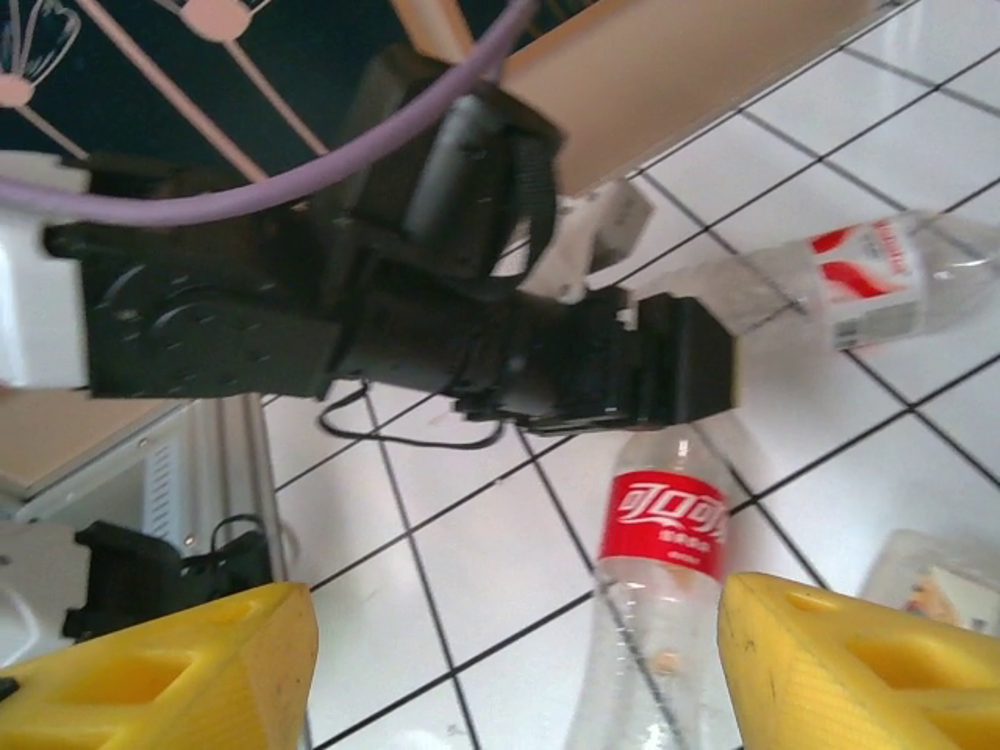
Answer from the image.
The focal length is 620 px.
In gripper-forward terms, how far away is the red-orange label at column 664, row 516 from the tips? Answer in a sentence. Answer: The fingertips would draw level with the red-orange label at column 664, row 516 after a forward move of 17.0 cm.
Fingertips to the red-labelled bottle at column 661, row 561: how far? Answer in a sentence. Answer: The gap between the jaw tips and the red-labelled bottle at column 661, row 561 is about 21.6 cm.
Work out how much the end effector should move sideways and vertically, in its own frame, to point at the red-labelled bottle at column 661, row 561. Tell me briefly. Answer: Shift 7.4 cm to the right and 13.3 cm down.
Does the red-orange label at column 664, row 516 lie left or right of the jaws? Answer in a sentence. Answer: The side of the gripper that the red-orange label at column 664, row 516 is on is the right.
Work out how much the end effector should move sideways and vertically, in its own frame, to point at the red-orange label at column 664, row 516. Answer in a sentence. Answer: It's 7.7 cm to the right and 11.9 cm down in the gripper's frame.
